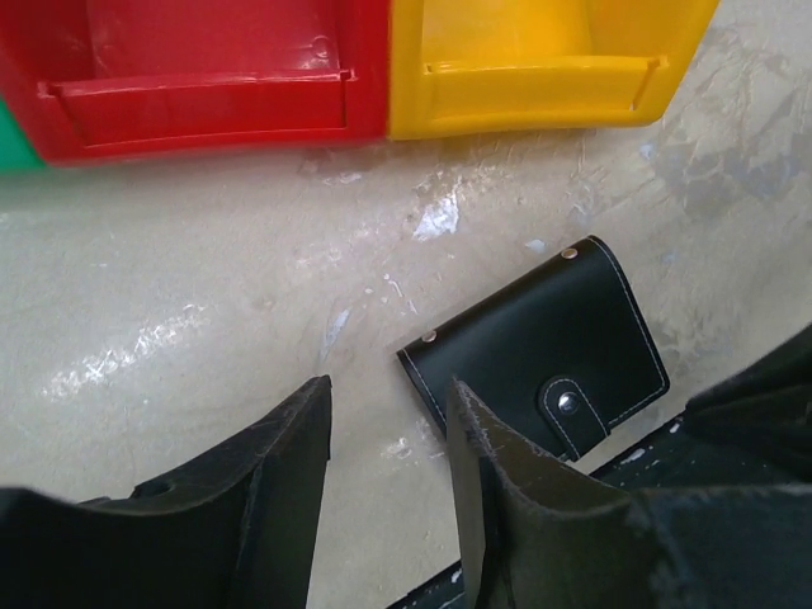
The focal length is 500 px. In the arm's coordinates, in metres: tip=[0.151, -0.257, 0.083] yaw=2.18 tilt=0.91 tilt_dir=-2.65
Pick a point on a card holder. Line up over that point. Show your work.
Card holder: pixel (556, 352)
Spot straight below the gripper: (369, 373)
Offset right in the image: about 0.079 m
Offset up in the image: about 0.010 m
Image right, in the arm's axes = (cos(yaw), sin(yaw)) = (cos(2.18), sin(2.18)) = (-0.572, 0.820)
Image up, in the arm's axes = (-sin(yaw), cos(yaw)) = (-0.820, -0.572)
Move = offset right * image right + offset up * image up = 0.079 * (-0.572, 0.820) + 0.010 * (-0.820, -0.572) = (-0.053, 0.059) m
New position = tip + move = (0.151, -0.257) + (-0.053, 0.059) = (0.098, -0.198) m
Distance to move = sqrt((-0.053)^2 + 0.059^2) = 0.079 m
Lined up to begin with (within 0.02 m)? 0.079 >= 0.02, so no
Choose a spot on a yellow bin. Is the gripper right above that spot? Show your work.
Yellow bin: pixel (477, 64)
Spot straight below the gripper: (369, 373)
Offset right in the image: about 0.035 m
Offset up in the image: about 0.115 m
Image right, in the arm's axes = (cos(yaw), sin(yaw)) = (cos(2.18), sin(2.18)) = (-0.572, 0.820)
Image up, in the arm's axes = (-sin(yaw), cos(yaw)) = (-0.820, -0.572)
Move = offset right * image right + offset up * image up = 0.035 * (-0.572, 0.820) + 0.115 * (-0.820, -0.572) = (-0.114, -0.037) m
New position = tip + move = (0.151, -0.257) + (-0.114, -0.037) = (0.037, -0.294) m
Distance to move = sqrt((-0.114)^2 + (-0.037)^2) = 0.120 m
Lined up (within 0.02 m)? 0.120 >= 0.02, so no
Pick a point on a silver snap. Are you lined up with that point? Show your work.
Silver snap: pixel (567, 400)
Spot straight below the gripper: (369, 373)
Offset right in the image: about 0.082 m
Offset up in the image: about -0.011 m
Image right, in the arm's axes = (cos(yaw), sin(yaw)) = (cos(2.18), sin(2.18)) = (-0.572, 0.820)
Image up, in the arm's axes = (-sin(yaw), cos(yaw)) = (-0.820, -0.572)
Move = offset right * image right + offset up * image up = 0.082 * (-0.572, 0.820) + (-0.011) * (-0.820, -0.572) = (-0.038, 0.074) m
New position = tip + move = (0.151, -0.257) + (-0.038, 0.074) = (0.113, -0.183) m
Distance to move = sqrt((-0.038)^2 + 0.074^2) = 0.083 m
Lined up (within 0.02 m)? 0.083 >= 0.02, so no
